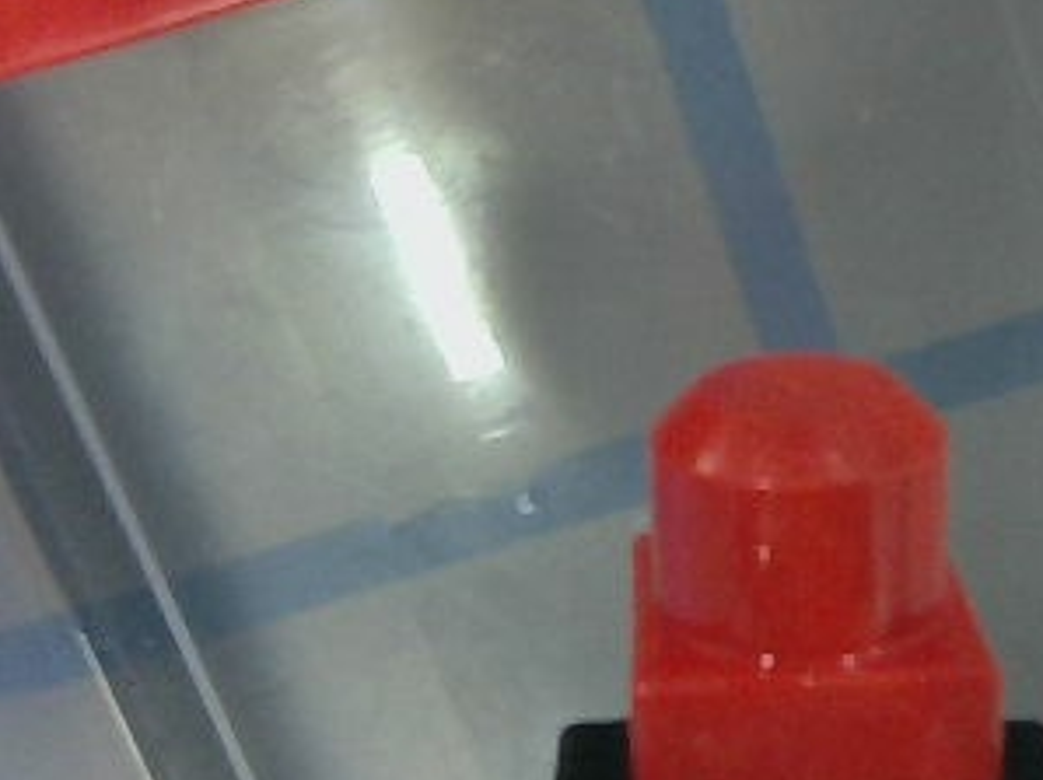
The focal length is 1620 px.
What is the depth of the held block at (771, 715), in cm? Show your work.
Physical size: about 3.0 cm
Edges: (635, 715), (999, 715)
Size in the image = 999 - 635 = 364 px
Depth = focal length * physical size / size in the image = 1620 * 3.0 / 364 = 13.4 cm
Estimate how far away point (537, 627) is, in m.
0.216
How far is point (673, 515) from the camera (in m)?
0.140
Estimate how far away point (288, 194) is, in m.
0.204
